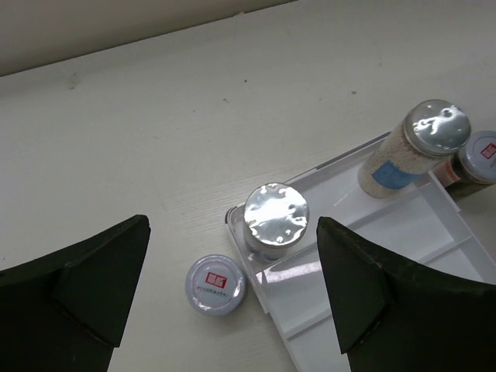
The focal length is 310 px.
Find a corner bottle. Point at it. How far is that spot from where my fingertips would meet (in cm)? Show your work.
Where the fingertips would meet: pixel (231, 223), depth ≈ 14.9 cm
Corner bottle: pixel (277, 217), depth ≈ 26.2 cm
Forward = object depth - fingertip depth = 26.2 - 14.9 = 11.3 cm
Right of the fingertips ≈ 3.5 cm
Down from the fingertips ≈ 0.8 cm
Distance = √(forward² + right² + down²) = √(11.3² + 3.5² + 0.8²) = 11.9 cm
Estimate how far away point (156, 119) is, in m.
0.48
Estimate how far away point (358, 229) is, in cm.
41.1
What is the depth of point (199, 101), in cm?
49.3
